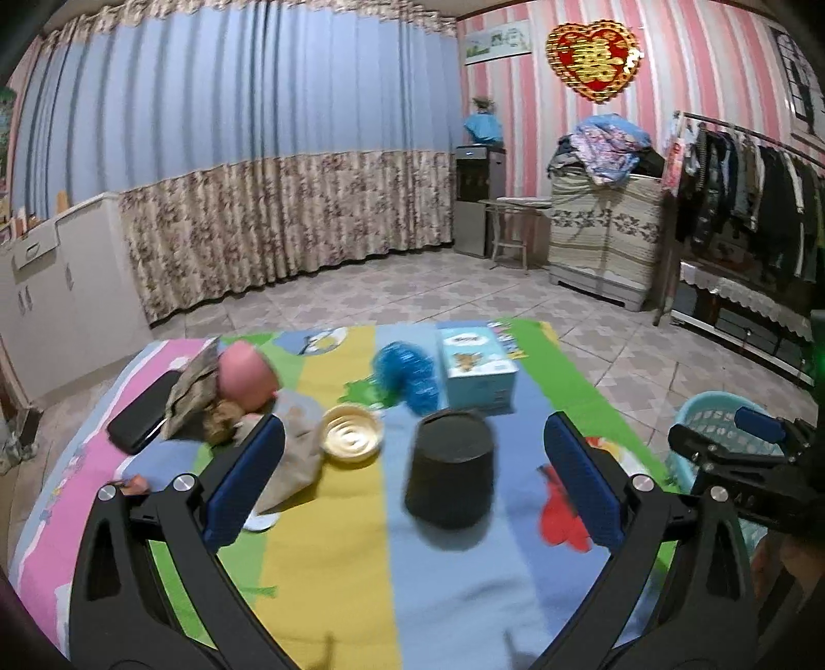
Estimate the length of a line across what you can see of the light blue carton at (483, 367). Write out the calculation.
Physical size: about 7.7 cm
Edges: (443, 371), (515, 365)
Apparent size = sqrt((515 - 443)^2 + (371 - 365)^2) = 72 px
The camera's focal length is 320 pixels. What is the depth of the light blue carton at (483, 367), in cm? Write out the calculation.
Depth = focal length * physical size / apparent size = 320 * 7.7 / 72 = 34.2 cm
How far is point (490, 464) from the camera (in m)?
0.20
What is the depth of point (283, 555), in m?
0.18
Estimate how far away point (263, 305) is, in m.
1.91
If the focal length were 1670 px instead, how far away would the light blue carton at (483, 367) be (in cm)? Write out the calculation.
Depth = focal length * physical size / apparent size = 1670 * 7.7 / 72 = 178.6 cm
